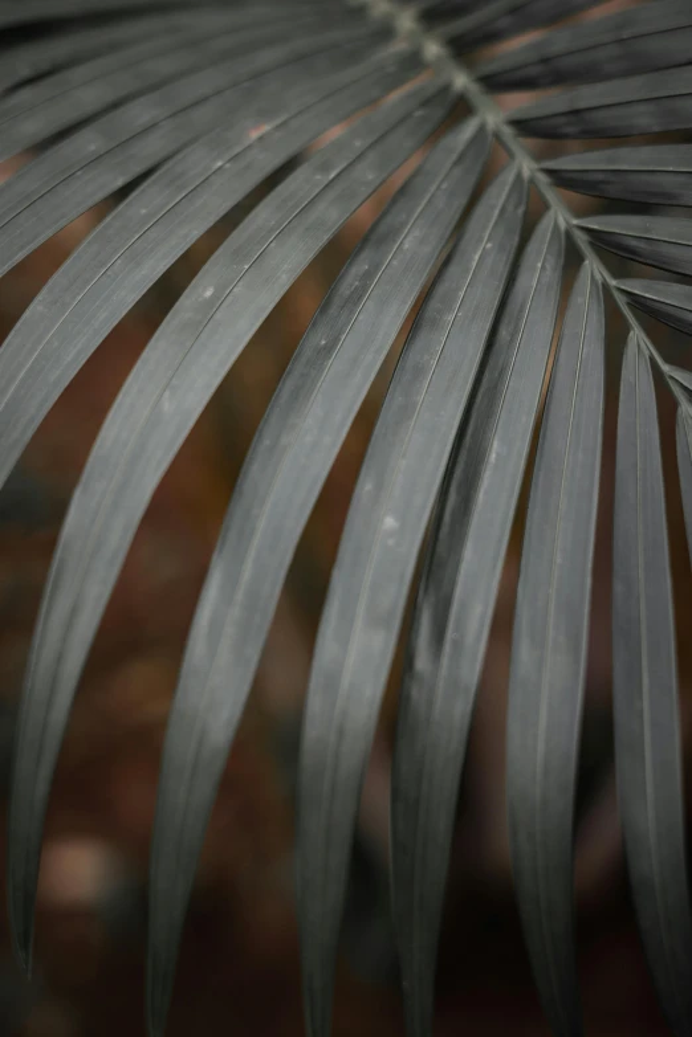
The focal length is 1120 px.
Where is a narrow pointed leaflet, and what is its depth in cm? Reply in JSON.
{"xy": [167, 425], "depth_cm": 32.2}
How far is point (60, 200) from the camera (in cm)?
36.6
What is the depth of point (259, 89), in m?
0.420
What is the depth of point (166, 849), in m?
0.299
